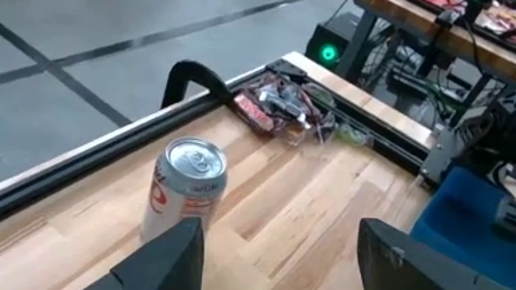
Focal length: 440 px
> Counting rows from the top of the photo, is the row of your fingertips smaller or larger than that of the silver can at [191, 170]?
The row number is larger for the fingertips.
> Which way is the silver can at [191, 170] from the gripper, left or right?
Left!
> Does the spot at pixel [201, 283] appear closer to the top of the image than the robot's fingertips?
No.
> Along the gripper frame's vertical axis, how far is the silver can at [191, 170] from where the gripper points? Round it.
Move 7 cm down.
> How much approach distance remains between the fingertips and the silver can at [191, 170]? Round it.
It's 25 cm.
